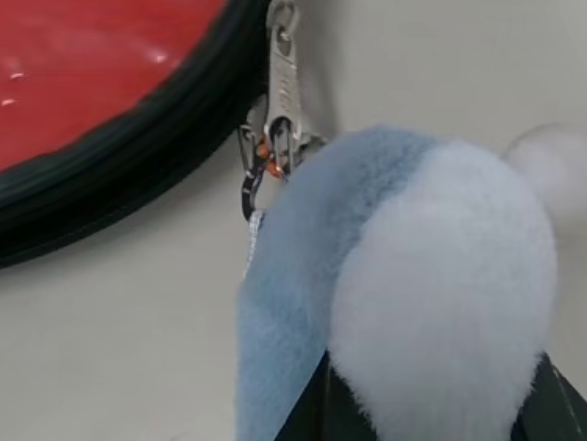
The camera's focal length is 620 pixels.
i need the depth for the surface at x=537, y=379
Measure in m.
The camera is 0.065 m from the surface at x=537, y=379.
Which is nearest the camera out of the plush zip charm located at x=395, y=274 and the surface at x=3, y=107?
That would be the plush zip charm located at x=395, y=274.
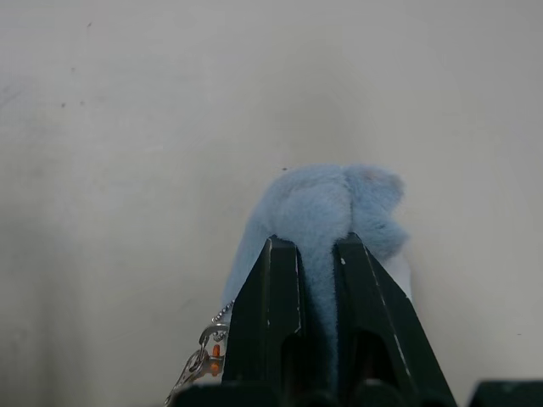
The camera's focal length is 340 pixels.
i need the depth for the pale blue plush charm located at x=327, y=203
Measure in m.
The camera is 0.086 m from the pale blue plush charm located at x=327, y=203.
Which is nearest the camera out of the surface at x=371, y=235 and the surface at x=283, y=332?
That would be the surface at x=283, y=332.
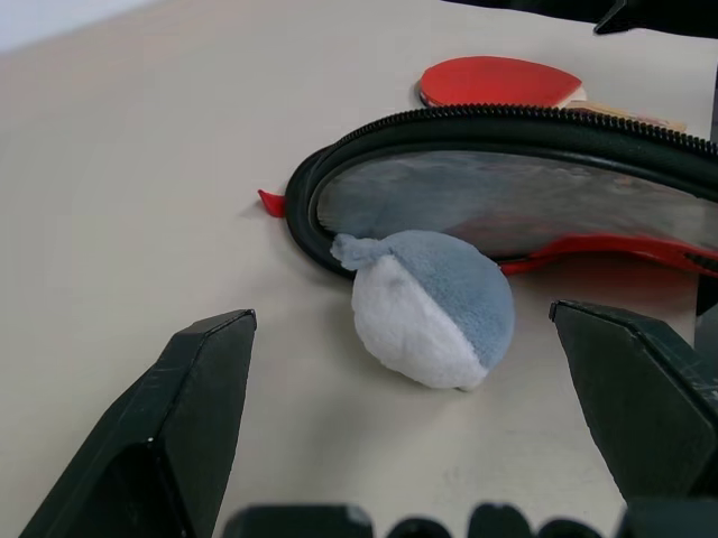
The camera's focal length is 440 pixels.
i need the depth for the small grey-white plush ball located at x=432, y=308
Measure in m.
The camera is 0.149 m from the small grey-white plush ball located at x=432, y=308.
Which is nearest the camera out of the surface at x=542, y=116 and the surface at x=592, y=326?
That would be the surface at x=592, y=326.
